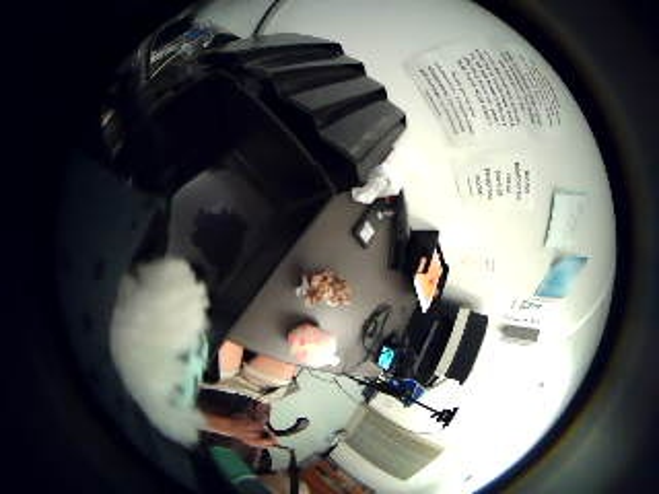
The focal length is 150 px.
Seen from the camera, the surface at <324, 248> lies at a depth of 44.0 centimetres.
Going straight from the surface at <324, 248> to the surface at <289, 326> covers 23.6 centimetres.
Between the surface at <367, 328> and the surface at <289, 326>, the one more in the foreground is the surface at <289, 326>.
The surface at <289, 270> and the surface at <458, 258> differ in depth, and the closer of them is the surface at <289, 270>.
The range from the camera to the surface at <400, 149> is 46.0 centimetres.
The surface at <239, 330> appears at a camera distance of 29.2 centimetres.
